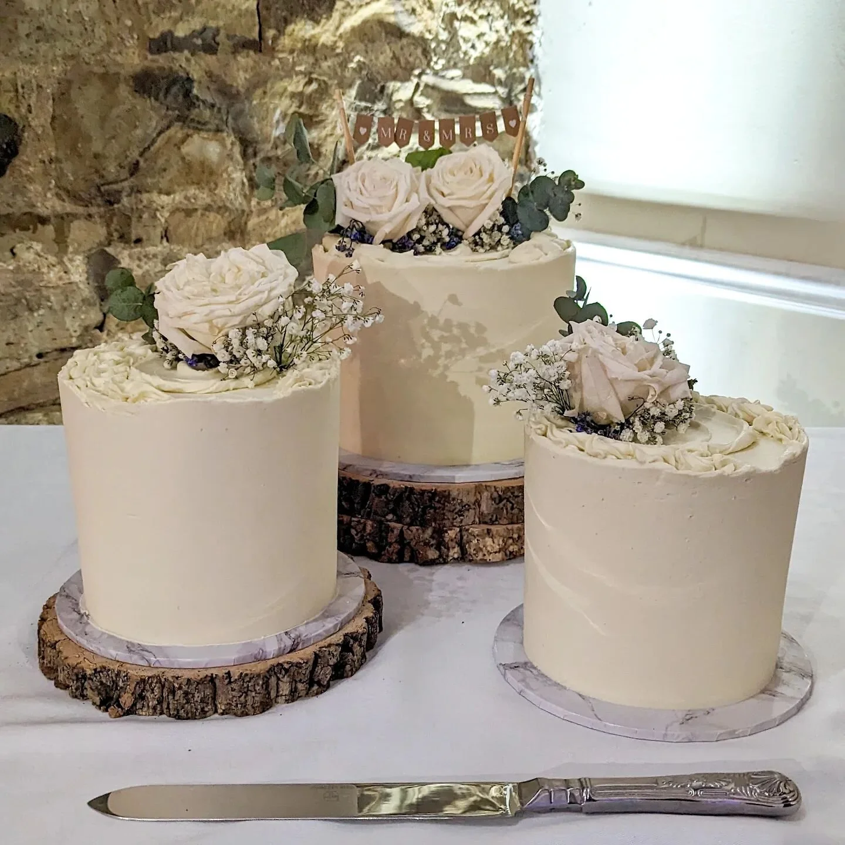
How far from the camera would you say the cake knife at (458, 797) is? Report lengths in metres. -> Approximately 0.792 m.
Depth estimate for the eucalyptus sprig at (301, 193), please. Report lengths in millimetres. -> Approximately 1077 mm.
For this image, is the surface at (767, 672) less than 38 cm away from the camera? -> No.
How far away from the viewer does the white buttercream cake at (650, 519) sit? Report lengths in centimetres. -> Approximately 83.3 cm.
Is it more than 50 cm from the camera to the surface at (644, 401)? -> Yes.
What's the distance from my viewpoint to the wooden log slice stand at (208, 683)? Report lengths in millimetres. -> Approximately 860 mm.
